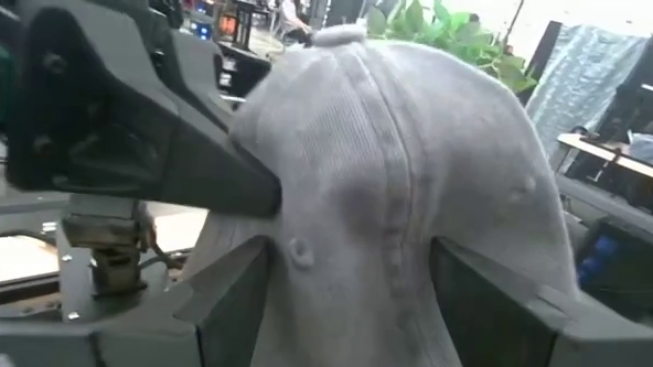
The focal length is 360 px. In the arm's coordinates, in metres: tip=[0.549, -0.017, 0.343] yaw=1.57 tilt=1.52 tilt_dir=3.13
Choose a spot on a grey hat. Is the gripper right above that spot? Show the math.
Grey hat: pixel (391, 136)
Going straight down, the gripper lands at: (350, 259)
Gap right in the picture ~ 0.003 m
Gap up in the picture ~ 0.005 m
Picture right, in the arm's axes = (cos(yaw), sin(yaw)) = (cos(1.57), sin(1.57)) = (0.001, 1.000)
Picture up, in the arm's axes = (-sin(yaw), cos(yaw)) = (-1.000, 0.001)
Move = gap right * picture right + gap up * picture up = 0.003 * (0.001, 1.000) + 0.005 * (-1.000, 0.001) = (-0.005, 0.003) m
Goal = tip + move = (0.549, -0.017) + (-0.005, 0.003) = (0.544, -0.014) m
Length of the move = sqrt((-0.005)**2 + 0.003**2) = 0.006 m
Lined up (within 0.02 m)? 0.006 < 0.02, so yes
